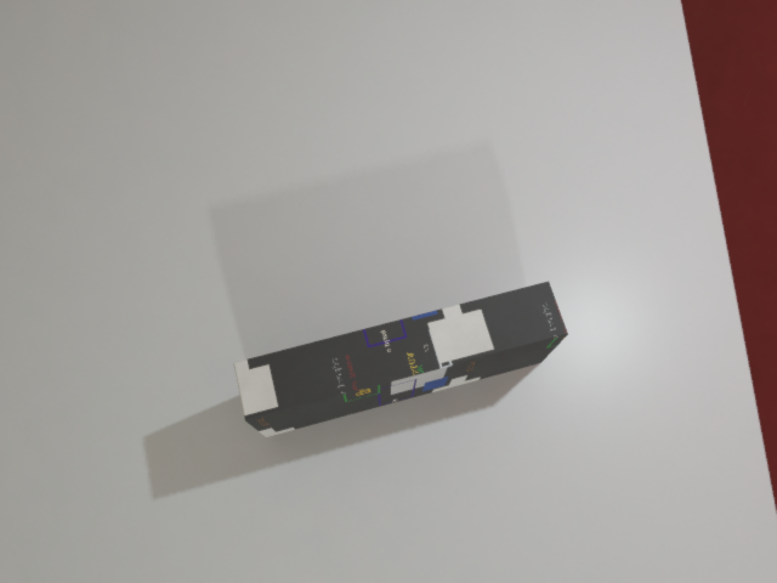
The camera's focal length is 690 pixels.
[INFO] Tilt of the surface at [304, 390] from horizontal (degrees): 0
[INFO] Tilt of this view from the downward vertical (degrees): 19
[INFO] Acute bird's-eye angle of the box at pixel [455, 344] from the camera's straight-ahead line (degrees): 74
